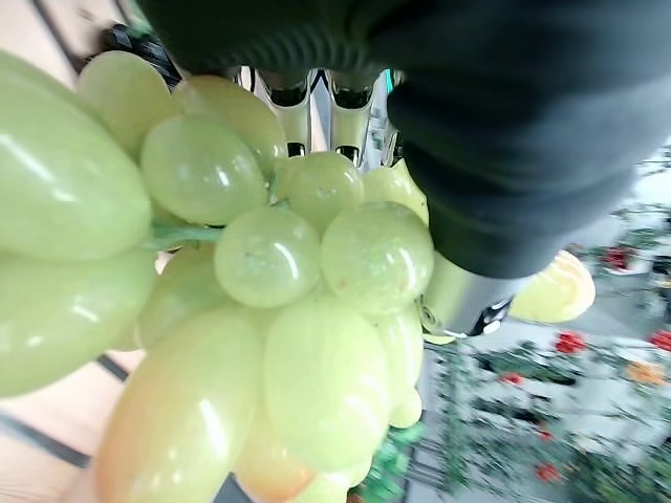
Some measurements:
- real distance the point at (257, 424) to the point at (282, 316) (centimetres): 3
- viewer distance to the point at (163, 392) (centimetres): 7
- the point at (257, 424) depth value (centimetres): 8
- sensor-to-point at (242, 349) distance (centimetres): 8
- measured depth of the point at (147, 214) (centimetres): 7
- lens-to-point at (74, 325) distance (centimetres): 6
